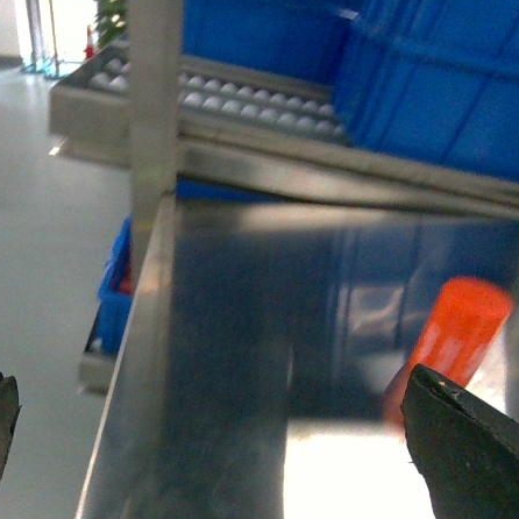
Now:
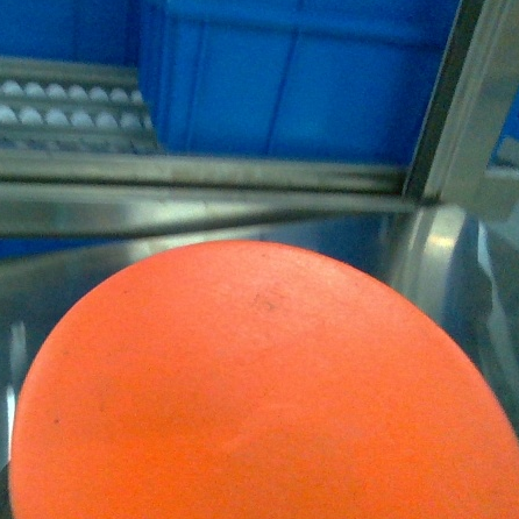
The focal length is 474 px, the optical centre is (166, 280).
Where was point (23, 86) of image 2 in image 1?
[238, 89]
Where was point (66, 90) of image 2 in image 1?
[271, 96]
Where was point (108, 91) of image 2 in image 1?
[305, 102]
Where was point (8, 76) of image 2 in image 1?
[227, 79]
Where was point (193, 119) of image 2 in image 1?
[389, 130]
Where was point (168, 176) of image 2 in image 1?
[365, 167]
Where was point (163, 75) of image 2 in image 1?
[373, 94]
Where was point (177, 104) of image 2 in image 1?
[380, 117]
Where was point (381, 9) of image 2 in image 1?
out of view
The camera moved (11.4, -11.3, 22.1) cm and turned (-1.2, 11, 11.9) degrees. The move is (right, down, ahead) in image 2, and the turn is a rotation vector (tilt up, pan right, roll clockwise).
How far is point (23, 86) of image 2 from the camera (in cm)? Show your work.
Match in image 1: (238, 89)
Lens distortion: small
Without the rotation = (238, 89) rotated by (1.2, -11, -11.9) degrees = (105, 77)
Disparity in x = 105 - 23 = 82 px
Pixels from centre = 105 - 166 = -61 px
Depth = (focal length · move right - pixels from centre · move ahead) / disparity = (474 · 11.4 - (-61) · 22.1) / 82 = (5403.6 - (-1348.1)) / 82 = 6751.7 / 82 = 82.3 cm
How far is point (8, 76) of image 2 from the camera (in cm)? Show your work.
Match in image 1: (227, 79)
Lens distortion: small
Without the rotation = (227, 79) rotated by (1.2, -11, -11.9) degrees = (92, 68)
Disparity in x = 92 - 8 = 84 px
Pixels from centre = 92 - 166 = -74 px
Depth = (focal length · move right - pixels from centre · move ahead) / disparity = (474 · 11.4 - (-74) · 22.1) / 84 = (5403.6 - (-1635.4)) / 84 = 7039 / 84 = 83.8 cm
